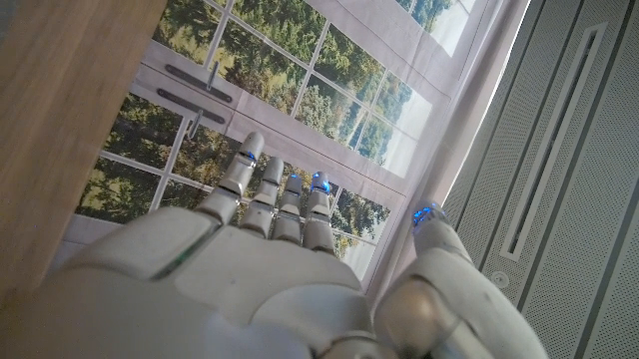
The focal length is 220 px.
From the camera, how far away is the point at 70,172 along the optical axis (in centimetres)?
33.9

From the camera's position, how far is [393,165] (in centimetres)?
67.9

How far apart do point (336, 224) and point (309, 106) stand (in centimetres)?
30.7

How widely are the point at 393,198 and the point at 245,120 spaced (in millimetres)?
479

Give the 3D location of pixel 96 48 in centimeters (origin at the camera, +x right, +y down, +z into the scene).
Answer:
(-28.9, -16.4, 28.5)

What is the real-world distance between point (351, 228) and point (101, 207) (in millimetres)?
564

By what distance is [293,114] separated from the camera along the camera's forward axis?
0.535 metres

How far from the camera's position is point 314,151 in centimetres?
57.2

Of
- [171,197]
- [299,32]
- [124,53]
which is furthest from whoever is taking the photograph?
[299,32]

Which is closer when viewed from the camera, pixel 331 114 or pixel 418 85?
pixel 331 114

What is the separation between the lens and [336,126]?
0.585 meters

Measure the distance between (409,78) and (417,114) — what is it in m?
0.099

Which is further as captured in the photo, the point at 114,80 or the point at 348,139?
the point at 348,139

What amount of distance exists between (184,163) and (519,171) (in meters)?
1.526

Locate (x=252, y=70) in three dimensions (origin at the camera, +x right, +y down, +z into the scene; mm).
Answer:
(-155, -236, 485)

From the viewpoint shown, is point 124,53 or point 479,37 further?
point 479,37

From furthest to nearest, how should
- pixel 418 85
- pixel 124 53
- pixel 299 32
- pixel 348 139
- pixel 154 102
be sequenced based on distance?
pixel 418 85, pixel 348 139, pixel 299 32, pixel 154 102, pixel 124 53

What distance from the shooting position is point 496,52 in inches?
28.45

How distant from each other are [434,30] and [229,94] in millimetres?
602

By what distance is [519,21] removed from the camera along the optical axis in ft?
2.408

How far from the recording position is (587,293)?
86.9 cm

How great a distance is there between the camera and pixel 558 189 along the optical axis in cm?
104.0

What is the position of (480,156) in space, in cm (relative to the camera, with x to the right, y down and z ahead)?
(97.9, -18.1, 138.9)
